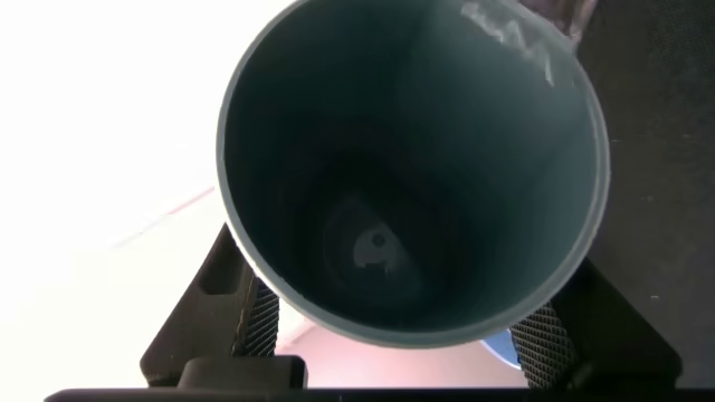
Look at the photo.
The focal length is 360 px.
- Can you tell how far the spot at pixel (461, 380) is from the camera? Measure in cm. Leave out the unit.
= 57.6
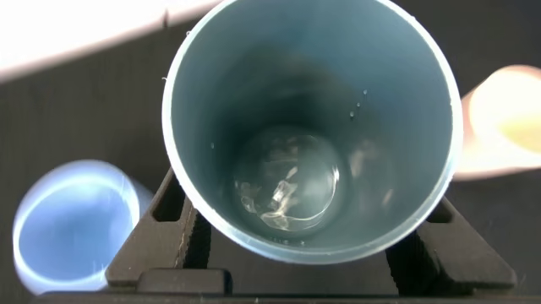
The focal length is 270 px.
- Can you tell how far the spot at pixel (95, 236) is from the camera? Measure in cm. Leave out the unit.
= 19.0
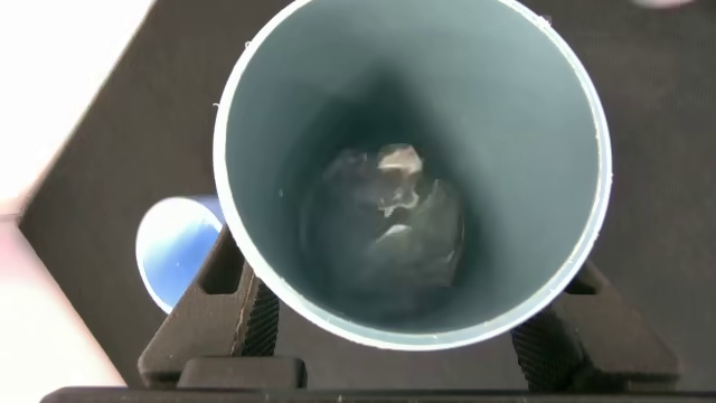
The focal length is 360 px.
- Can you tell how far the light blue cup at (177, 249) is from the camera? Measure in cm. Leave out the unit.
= 26.0
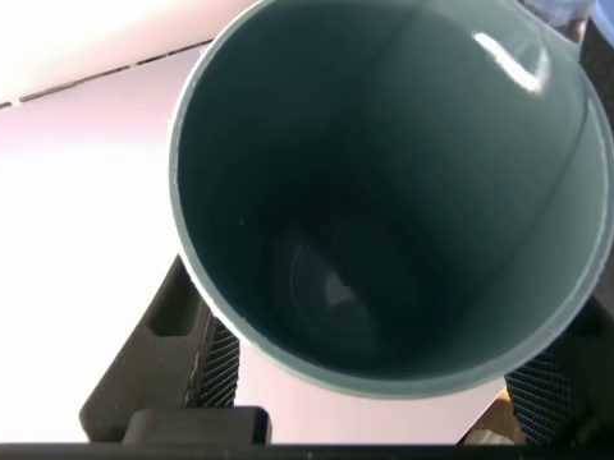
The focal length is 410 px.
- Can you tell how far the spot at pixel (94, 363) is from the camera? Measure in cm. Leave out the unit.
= 30.7
